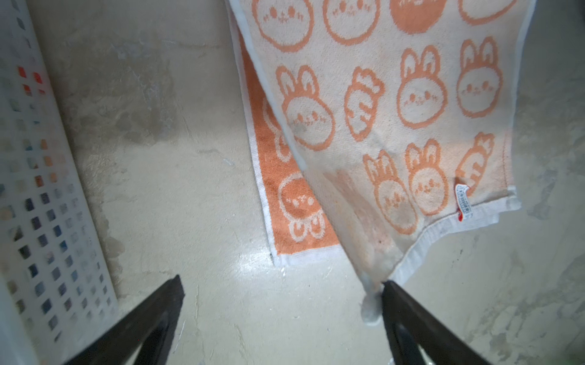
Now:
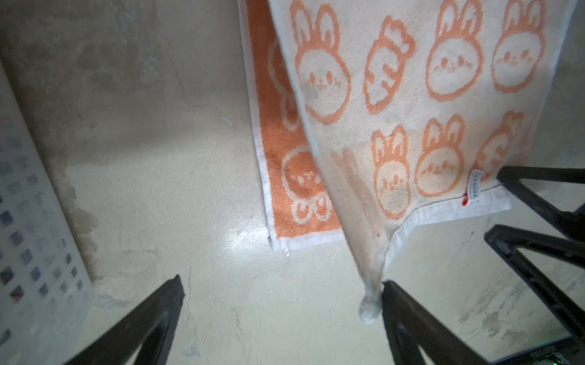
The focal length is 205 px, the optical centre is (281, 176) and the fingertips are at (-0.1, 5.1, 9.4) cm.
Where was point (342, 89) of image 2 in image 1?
[327, 123]
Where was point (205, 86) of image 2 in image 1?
[210, 136]
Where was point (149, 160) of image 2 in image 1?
[166, 196]
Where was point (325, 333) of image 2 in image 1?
[325, 352]
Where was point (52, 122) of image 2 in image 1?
[95, 170]
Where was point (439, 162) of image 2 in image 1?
[426, 181]
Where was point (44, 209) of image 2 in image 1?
[86, 238]
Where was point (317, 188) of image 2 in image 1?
[310, 209]
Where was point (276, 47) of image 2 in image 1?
[265, 99]
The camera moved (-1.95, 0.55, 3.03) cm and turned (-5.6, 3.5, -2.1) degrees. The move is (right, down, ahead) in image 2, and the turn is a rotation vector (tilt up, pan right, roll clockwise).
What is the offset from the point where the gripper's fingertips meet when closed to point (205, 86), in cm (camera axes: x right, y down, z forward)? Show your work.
In image 1: (210, 136)
Lens distortion: small, but non-square pixels can throw off triangulation
Depth ~ 14.1 cm
Right of the camera ~ -5.2 cm
Down from the camera ~ -5.8 cm
From the fingertips = (right, down, depth) - fingertips = (-5.2, -5.8, 14.1) - (-0.1, 5.1, 9.4) = (-5.1, -10.9, 4.7) cm
Is that point where the fingertips would close? no
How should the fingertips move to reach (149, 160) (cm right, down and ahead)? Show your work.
In image 1: (166, 196)
Lens distortion: small, but non-square pixels can throw off triangulation
Depth ~ 14.9 cm
Right of the camera = (x - centre x) * depth / focal length = (149 - 281) * 14.9 / 205 = -9.6 cm
Down from the camera = (y - centre y) * depth / focal length = (160 - 176) * 14.9 / 205 = -1.2 cm
From the fingertips = (right, down, depth) - fingertips = (-9.6, -1.2, 14.9) - (-0.1, 5.1, 9.4) = (-9.5, -6.3, 5.5) cm
Is that point where the fingertips would close? no
